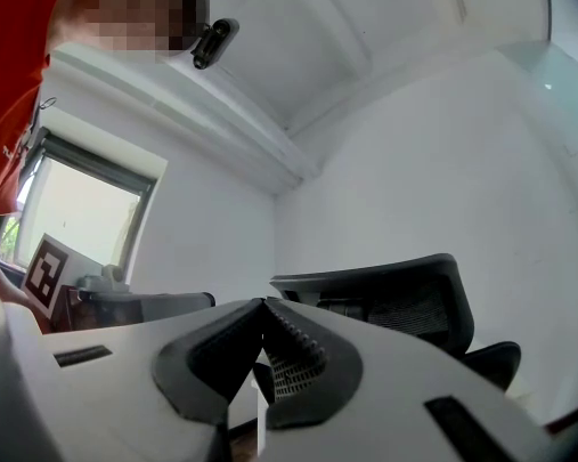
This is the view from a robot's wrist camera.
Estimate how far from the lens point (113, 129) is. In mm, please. Approximately 601 mm.
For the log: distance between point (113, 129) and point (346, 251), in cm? Just about 175.0 cm.
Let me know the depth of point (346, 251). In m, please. Somewhere near 1.243 m.
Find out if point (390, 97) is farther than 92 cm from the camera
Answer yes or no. yes
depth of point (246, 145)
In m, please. Roughly 1.157 m.
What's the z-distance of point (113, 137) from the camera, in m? About 0.625 m.
